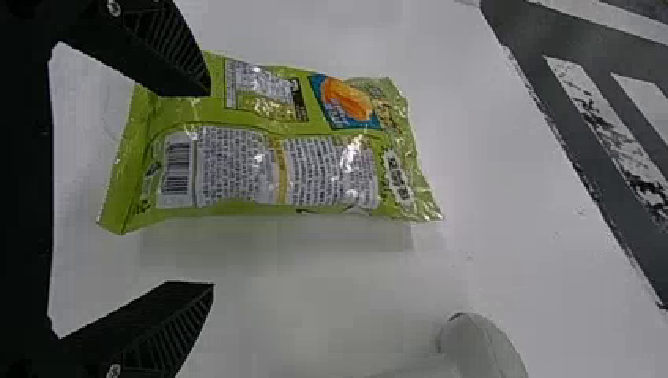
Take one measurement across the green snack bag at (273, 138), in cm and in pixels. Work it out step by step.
True size ≈ 23.0 cm
Edges: (120, 145), (410, 133)
Apparent size = sqrt((410 - 120)^2 + (145 - 133)^2) = 290 px
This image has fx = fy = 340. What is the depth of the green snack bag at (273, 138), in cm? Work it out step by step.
Depth = focal length * true size / apparent size = 340 * 23.0 / 290 = 27.0 cm
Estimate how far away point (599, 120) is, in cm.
220.6
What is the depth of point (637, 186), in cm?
192.0
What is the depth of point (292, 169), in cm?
23.3
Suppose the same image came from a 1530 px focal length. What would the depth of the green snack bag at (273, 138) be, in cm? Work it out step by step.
Depth = focal length * true size / apparent size = 1530 * 23.0 / 290 = 121.3 cm
